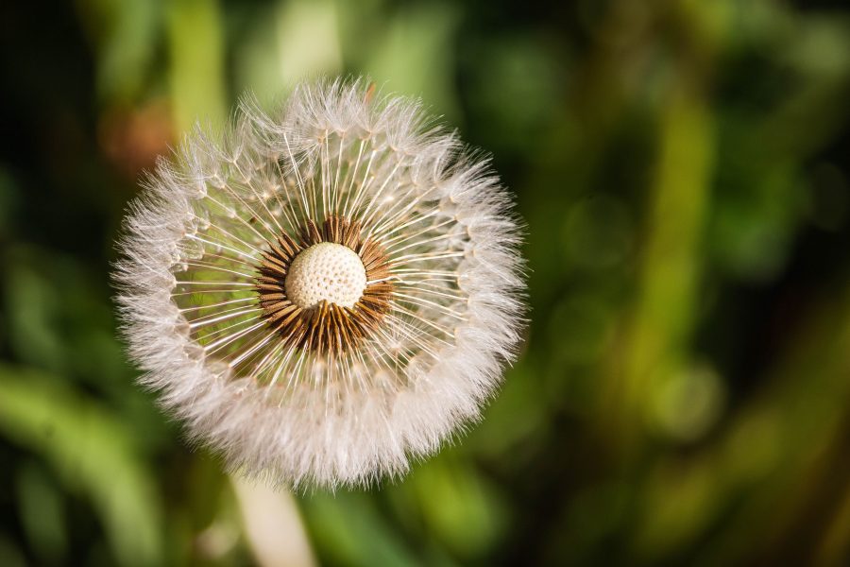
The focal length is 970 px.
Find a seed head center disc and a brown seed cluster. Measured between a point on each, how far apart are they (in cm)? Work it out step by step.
Seed head center disc: at (326, 276), depth ≈ 9.9 cm
Brown seed cluster: at (324, 315), depth ≈ 10.2 cm
Gap in the image plane ≈ 0.4 cm
Depth gap = 10.2 − 9.9 = 0.3 cm
Distance = √(gap in the image plane² + depth gap²) = √(0.4² + 0.3²) = 0.5 cm
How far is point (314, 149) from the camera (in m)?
0.102
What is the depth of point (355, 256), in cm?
10.1
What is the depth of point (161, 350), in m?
0.096
